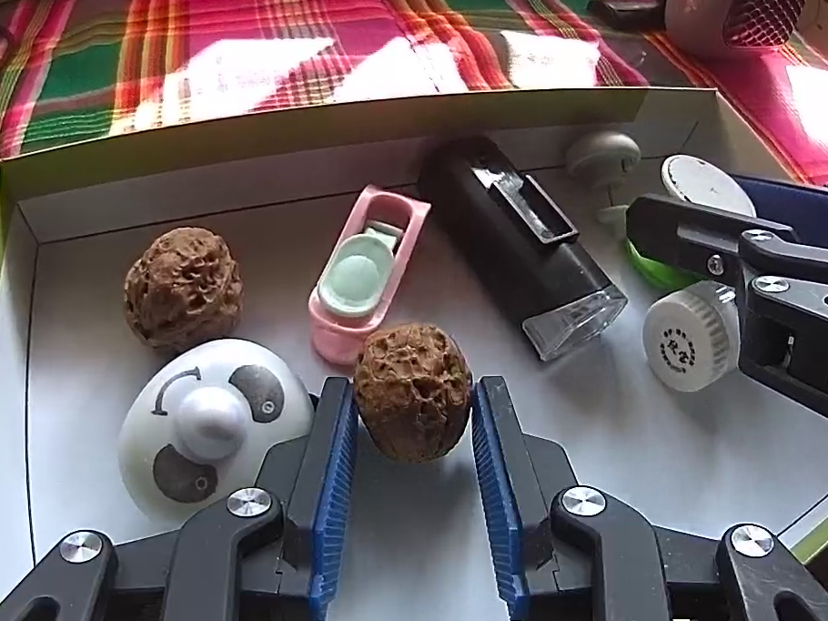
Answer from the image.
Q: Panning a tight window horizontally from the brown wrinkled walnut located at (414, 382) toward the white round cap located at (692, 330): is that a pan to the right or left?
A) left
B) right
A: B) right
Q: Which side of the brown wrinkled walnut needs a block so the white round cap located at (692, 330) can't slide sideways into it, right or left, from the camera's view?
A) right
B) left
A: A) right
